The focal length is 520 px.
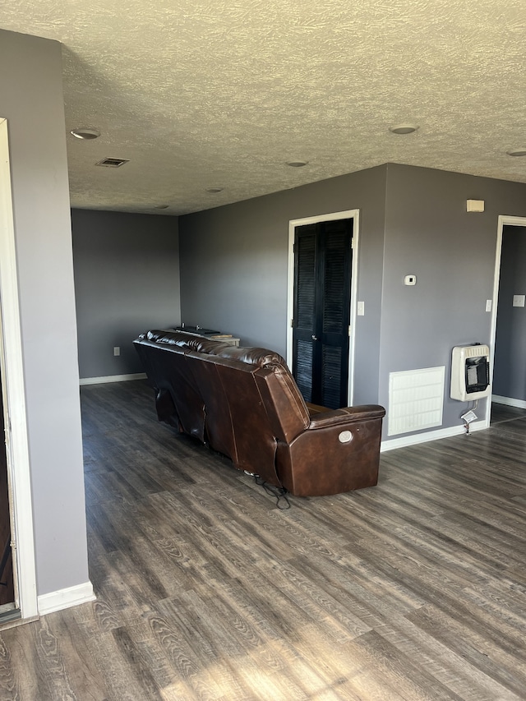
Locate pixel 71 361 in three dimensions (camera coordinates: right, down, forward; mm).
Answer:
(-822, 46, 2238)

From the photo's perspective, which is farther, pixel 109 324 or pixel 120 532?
pixel 109 324

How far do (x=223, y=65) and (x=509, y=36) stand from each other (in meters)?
1.17

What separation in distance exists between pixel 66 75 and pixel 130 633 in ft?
8.19

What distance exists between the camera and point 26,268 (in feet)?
6.91

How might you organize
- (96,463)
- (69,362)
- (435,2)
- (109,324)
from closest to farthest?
1. (435,2)
2. (69,362)
3. (96,463)
4. (109,324)

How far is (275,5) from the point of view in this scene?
1.81 m

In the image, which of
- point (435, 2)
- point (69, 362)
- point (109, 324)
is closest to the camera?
point (435, 2)

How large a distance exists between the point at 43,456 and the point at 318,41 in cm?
205

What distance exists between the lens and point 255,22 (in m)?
1.93

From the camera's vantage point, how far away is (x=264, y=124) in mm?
3230

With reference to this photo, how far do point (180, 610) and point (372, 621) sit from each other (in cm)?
85

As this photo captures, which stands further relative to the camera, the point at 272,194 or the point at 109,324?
the point at 109,324

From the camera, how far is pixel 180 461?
167 inches

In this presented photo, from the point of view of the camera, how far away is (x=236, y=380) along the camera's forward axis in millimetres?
3312

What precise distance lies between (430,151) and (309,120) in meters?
1.21

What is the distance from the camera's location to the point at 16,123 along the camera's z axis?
2.05 m

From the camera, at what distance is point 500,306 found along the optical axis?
20.4ft

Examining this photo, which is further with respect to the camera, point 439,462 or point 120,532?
point 439,462

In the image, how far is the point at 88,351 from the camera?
292 inches

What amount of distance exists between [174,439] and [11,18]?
3544 mm

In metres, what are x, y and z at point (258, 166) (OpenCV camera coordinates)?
(-0.04, -1.56, 4.44)

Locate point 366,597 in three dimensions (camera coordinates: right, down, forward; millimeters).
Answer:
(484, 1147, 2430)
